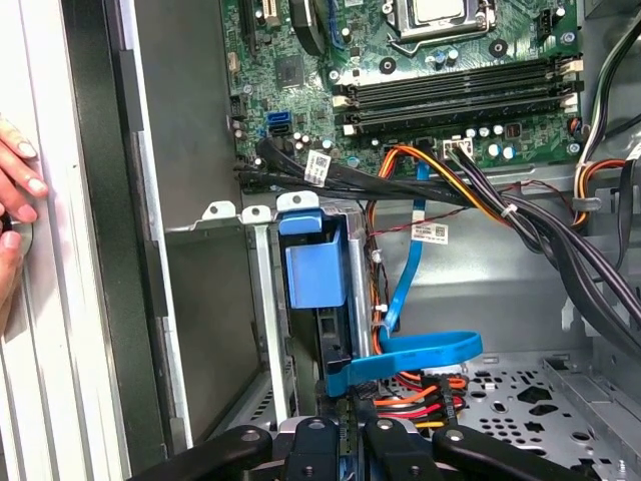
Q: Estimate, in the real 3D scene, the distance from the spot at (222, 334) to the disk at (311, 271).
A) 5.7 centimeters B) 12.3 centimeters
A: B) 12.3 centimeters
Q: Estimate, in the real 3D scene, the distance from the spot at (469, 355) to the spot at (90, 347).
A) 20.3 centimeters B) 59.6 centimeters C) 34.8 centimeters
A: C) 34.8 centimeters
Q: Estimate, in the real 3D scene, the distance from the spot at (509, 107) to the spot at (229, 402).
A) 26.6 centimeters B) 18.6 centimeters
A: A) 26.6 centimeters
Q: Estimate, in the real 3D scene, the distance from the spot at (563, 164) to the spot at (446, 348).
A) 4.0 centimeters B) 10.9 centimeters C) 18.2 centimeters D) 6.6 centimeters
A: C) 18.2 centimeters
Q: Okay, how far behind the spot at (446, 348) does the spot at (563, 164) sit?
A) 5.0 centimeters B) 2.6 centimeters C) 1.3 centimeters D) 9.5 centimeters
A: D) 9.5 centimeters
